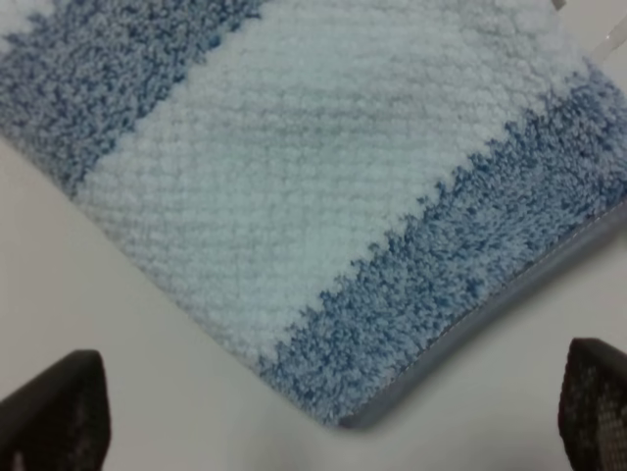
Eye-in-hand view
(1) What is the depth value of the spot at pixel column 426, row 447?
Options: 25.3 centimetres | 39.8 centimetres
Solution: 25.3 centimetres
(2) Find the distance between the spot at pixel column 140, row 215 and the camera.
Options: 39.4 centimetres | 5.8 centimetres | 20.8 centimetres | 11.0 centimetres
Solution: 20.8 centimetres
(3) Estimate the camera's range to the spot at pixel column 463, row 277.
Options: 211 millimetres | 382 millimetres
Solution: 211 millimetres
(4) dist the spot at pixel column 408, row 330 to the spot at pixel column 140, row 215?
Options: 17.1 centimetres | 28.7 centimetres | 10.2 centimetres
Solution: 10.2 centimetres
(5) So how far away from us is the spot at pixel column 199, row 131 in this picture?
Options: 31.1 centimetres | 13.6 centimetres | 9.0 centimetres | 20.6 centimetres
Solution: 20.6 centimetres
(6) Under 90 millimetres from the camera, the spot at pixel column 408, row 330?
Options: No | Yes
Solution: No
